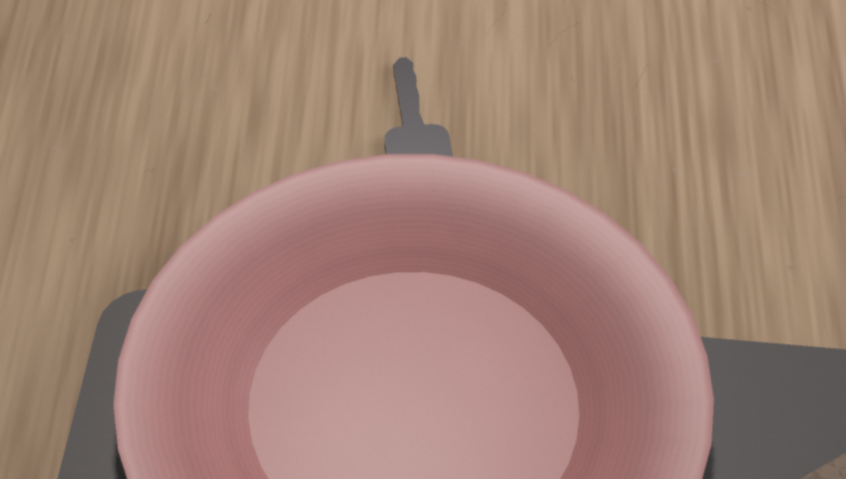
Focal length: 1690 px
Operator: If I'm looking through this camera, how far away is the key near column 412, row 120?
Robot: 575 millimetres
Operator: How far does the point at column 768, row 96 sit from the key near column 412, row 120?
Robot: 125 millimetres
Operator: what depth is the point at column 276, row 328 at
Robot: 518 millimetres
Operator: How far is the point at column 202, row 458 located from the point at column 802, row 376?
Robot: 184 millimetres
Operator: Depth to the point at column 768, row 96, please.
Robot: 589 millimetres
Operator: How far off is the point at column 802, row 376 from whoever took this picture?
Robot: 516 millimetres
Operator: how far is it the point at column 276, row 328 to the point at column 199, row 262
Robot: 31 millimetres
